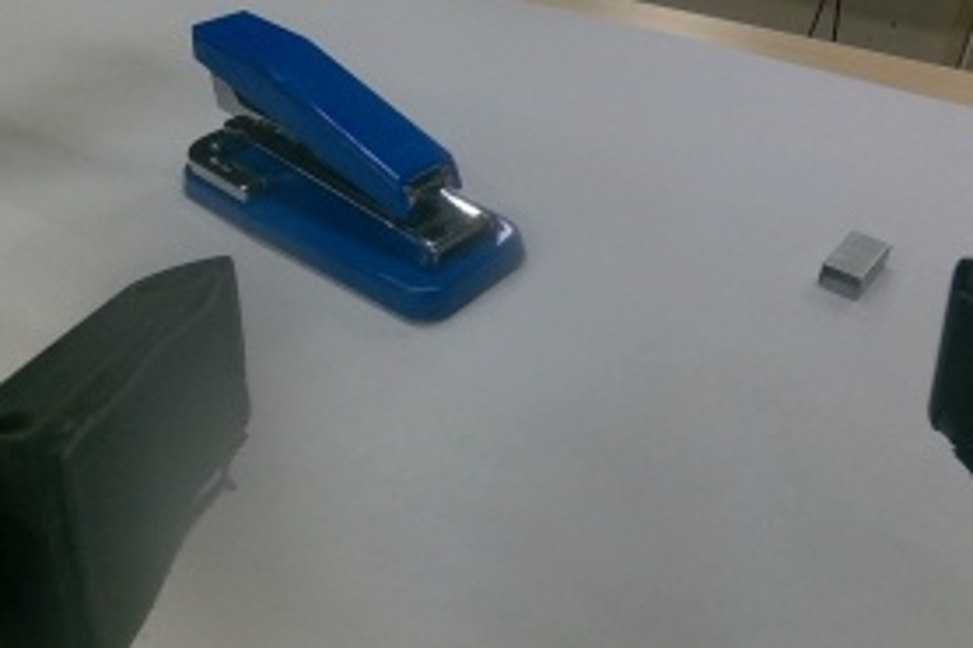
<question>To slide the small grey block located at (855, 264) horizontally in the image until it touches the blue stapler, which way does the small grey block located at (855, 264) move, right or left?</question>
<answer>left</answer>
<question>From which side should air be blown at the blue stapler to move it toward the photo's middle, right or left?</question>
<answer>left</answer>
